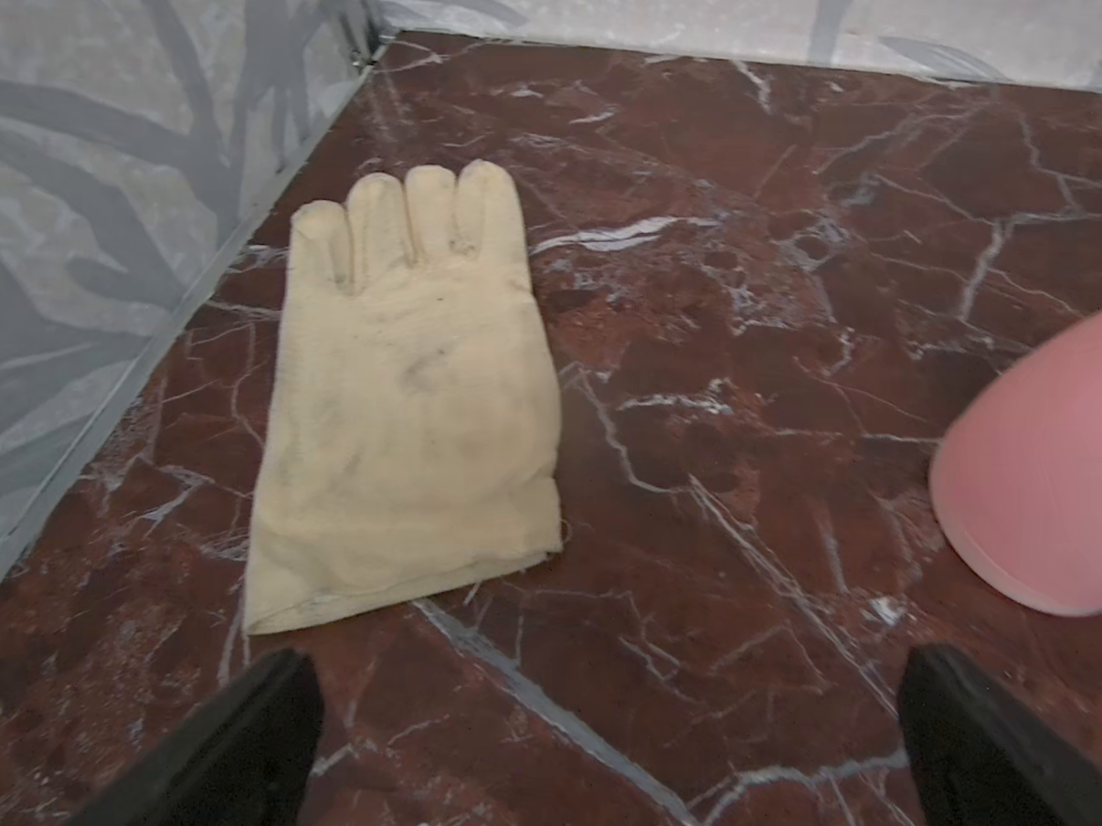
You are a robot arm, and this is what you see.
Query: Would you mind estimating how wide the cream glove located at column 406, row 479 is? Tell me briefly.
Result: The breadth of the cream glove located at column 406, row 479 is about 142 mm.
